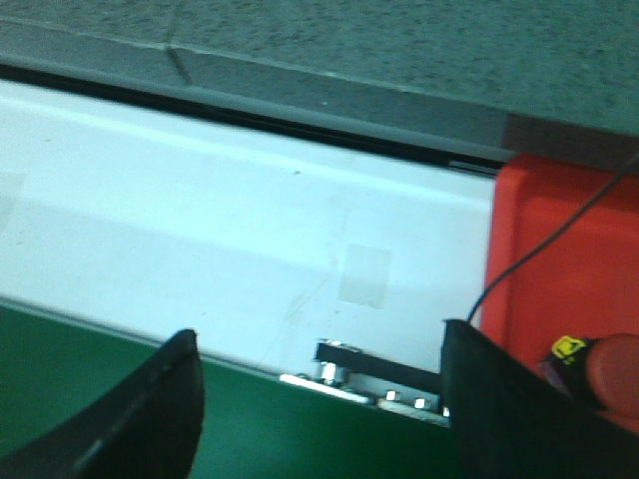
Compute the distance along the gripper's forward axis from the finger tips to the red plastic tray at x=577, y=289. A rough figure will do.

Roughly 18 cm

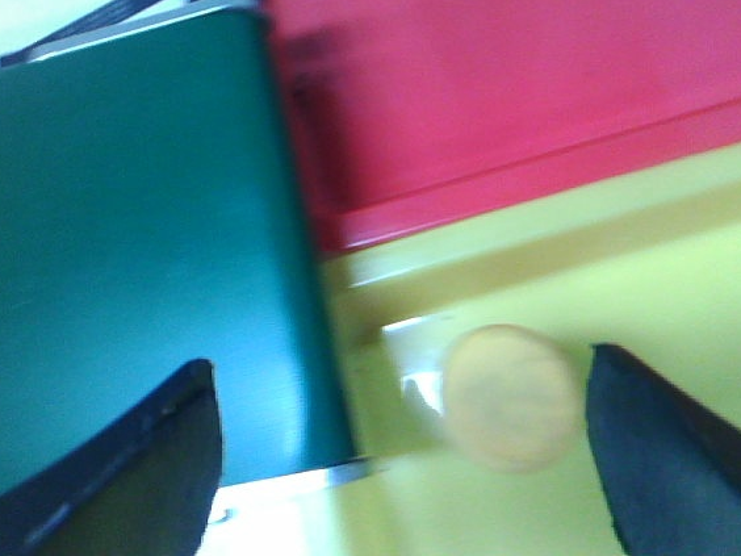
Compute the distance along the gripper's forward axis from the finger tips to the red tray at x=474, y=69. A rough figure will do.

Roughly 19 cm

